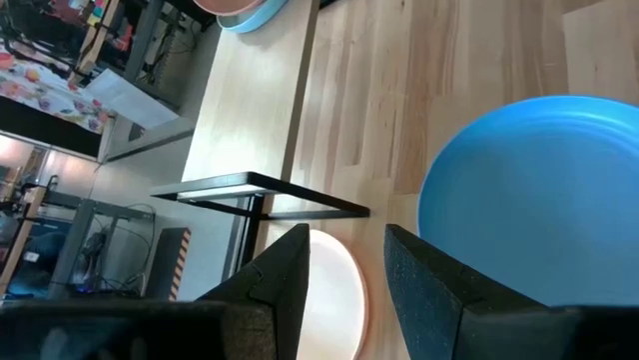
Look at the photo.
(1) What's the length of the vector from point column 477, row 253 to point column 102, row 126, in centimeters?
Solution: ~510.9 centimeters
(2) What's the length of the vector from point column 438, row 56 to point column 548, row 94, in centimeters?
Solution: ~13.8 centimeters
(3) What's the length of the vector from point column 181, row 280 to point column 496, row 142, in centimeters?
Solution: ~239.2 centimeters
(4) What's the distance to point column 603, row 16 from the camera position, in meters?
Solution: ~0.291 meters
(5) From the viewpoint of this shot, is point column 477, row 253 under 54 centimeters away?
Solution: Yep
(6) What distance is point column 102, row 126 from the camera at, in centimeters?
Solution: ~428.8 centimeters
